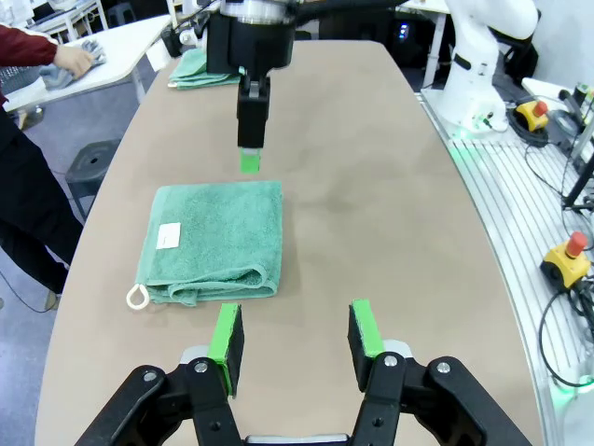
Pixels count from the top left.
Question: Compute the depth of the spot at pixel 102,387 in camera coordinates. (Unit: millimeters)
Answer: 310 mm

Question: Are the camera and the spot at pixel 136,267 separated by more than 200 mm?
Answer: yep

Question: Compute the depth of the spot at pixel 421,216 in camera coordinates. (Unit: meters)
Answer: 0.454 m

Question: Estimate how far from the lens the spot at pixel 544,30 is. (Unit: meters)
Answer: 1.947 m

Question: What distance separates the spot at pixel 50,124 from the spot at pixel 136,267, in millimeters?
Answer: 2896 mm

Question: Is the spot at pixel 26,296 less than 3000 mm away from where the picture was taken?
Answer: yep

